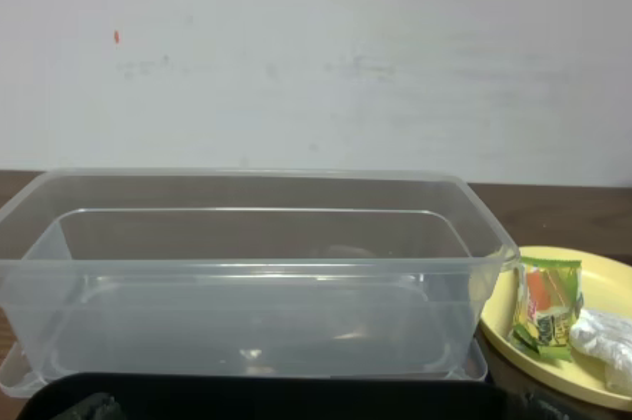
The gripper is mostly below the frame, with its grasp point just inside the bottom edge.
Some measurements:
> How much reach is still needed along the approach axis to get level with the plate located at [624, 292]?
around 27.5 cm
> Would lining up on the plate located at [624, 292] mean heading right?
yep
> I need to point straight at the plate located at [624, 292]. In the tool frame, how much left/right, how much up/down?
27.3 cm right, 13.7 cm down
